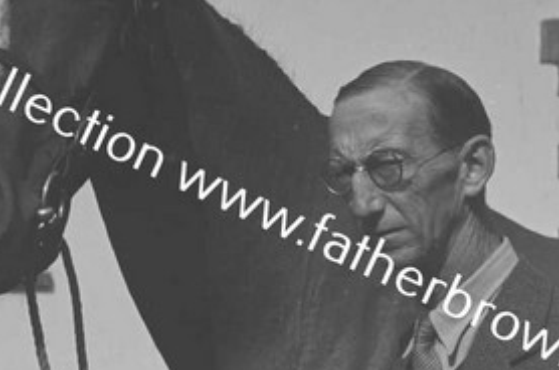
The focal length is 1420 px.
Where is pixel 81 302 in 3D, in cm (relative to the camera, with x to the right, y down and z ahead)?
(-45, 27, 321)

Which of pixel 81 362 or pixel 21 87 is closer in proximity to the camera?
pixel 21 87

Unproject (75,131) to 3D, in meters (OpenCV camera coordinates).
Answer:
(-0.38, -0.10, 2.61)

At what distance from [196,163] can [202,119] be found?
9 cm

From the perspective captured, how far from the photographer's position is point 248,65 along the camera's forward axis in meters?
2.83

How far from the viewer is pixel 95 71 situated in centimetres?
263

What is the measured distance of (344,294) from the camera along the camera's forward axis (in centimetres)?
295

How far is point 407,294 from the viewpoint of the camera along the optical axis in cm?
304

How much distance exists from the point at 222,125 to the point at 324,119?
0.25m

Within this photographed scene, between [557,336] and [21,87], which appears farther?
[557,336]

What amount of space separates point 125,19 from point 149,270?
51 cm

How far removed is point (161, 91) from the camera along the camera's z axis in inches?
108

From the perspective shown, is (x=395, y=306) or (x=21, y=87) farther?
(x=395, y=306)

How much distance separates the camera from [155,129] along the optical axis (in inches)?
109

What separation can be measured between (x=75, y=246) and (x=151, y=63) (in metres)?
0.76

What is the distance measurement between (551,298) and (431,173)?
389 mm

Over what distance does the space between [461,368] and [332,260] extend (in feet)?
1.35

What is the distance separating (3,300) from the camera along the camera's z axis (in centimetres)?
367

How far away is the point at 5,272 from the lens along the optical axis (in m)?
2.54

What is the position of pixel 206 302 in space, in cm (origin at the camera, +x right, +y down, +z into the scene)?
(-15, 24, 284)

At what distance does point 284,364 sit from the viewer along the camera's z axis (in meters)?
2.85
